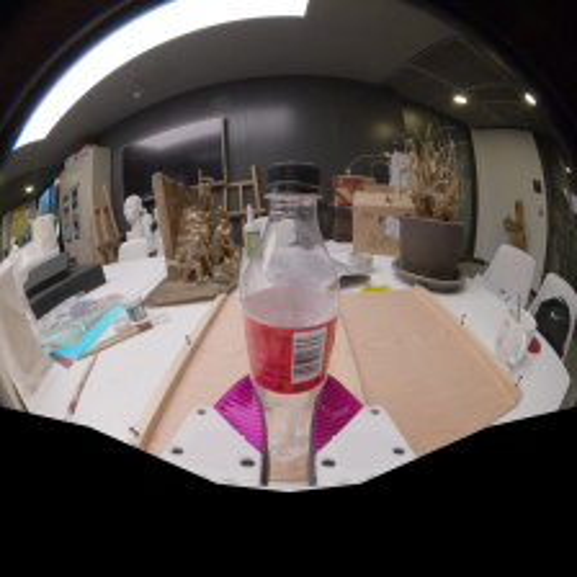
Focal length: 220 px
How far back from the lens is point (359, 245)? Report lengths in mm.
935 millimeters, roughly.
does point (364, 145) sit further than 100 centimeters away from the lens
Yes
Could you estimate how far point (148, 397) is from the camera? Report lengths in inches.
Roughly 10.6 inches.
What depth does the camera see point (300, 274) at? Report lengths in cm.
It's roughly 8.7 centimeters from the lens.
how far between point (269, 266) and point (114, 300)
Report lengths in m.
It's about 0.739 meters.
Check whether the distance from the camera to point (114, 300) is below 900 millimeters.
Yes
